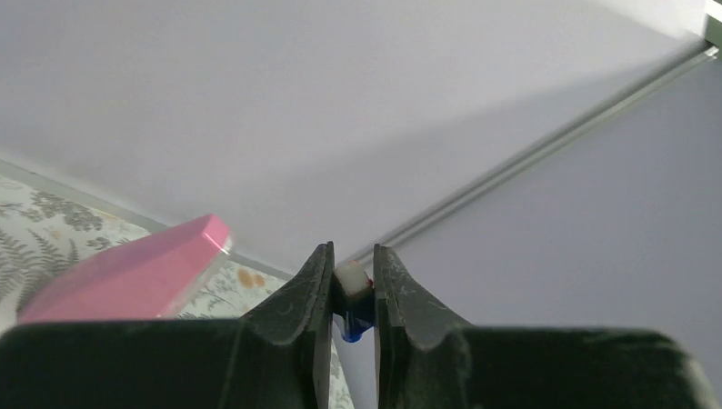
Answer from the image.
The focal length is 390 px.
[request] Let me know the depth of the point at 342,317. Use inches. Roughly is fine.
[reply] 5 in
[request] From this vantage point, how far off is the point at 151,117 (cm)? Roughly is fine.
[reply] 47 cm
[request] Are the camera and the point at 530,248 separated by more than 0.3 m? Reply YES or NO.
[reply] YES
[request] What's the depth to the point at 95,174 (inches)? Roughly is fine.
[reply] 20 in
